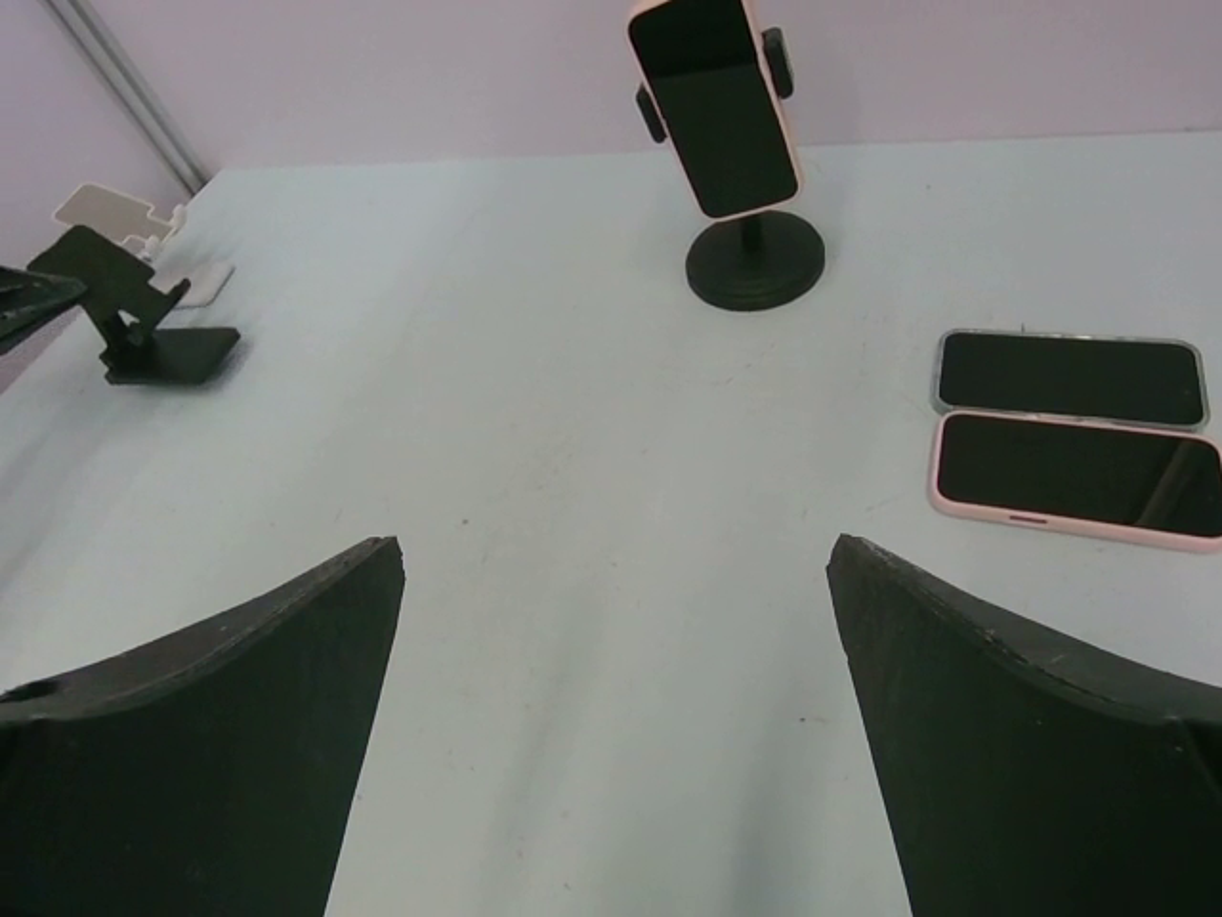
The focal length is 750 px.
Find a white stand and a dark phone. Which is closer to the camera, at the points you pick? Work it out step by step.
White stand: at (117, 214), depth ≈ 72.5 cm
Dark phone: at (694, 46), depth ≈ 43.7 cm
Depths: 43.7 < 72.5
Answer: dark phone
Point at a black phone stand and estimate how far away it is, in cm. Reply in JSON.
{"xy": [753, 262], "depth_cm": 59.1}
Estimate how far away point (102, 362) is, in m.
0.676
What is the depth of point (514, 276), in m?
0.677
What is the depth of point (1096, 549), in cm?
40.7
